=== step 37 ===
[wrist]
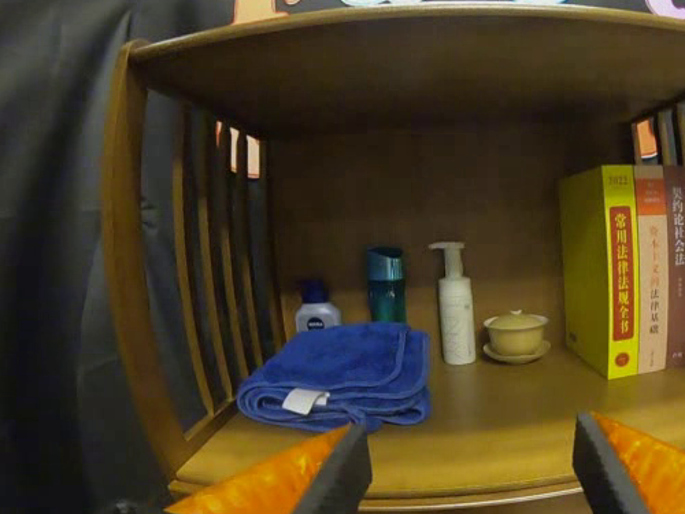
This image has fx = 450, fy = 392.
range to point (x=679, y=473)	76mm
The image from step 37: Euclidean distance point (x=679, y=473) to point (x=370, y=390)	360mm
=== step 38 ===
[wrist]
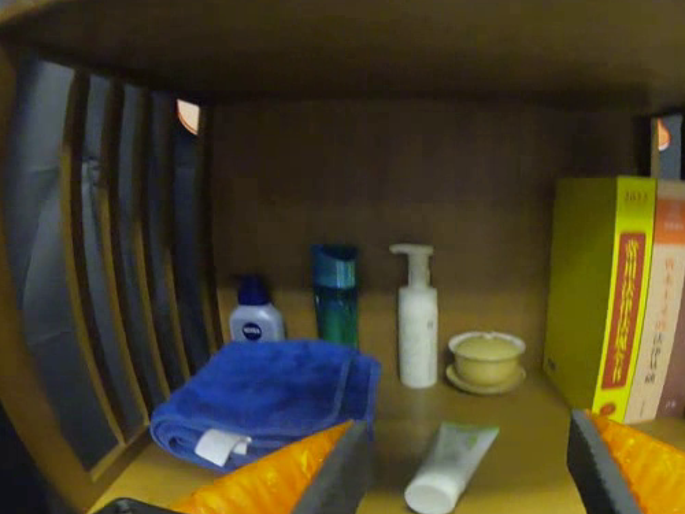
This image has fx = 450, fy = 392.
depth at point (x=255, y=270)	569mm
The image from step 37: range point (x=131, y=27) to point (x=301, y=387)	1271mm
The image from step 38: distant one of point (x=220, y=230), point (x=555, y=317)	point (x=220, y=230)
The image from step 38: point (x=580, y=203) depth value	415mm
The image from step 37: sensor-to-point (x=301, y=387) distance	430mm
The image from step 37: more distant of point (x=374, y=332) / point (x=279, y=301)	point (x=279, y=301)
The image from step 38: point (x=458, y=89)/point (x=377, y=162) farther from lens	point (x=377, y=162)
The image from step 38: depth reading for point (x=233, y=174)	553mm
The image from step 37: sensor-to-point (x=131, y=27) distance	1057mm
